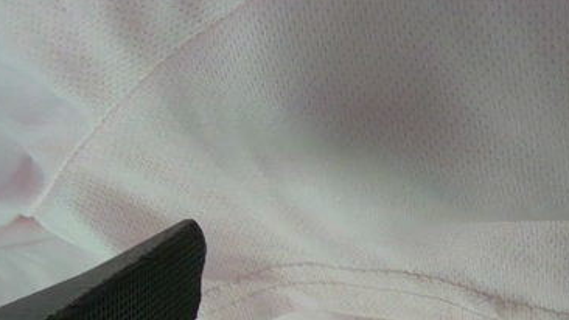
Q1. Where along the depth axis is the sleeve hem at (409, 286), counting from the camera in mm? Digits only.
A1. 184

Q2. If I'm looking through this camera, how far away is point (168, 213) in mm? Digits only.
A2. 230

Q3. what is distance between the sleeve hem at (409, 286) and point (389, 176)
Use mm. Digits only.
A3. 40

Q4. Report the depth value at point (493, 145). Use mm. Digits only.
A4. 140

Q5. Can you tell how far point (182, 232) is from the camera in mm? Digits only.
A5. 140

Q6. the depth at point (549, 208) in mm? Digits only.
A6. 142

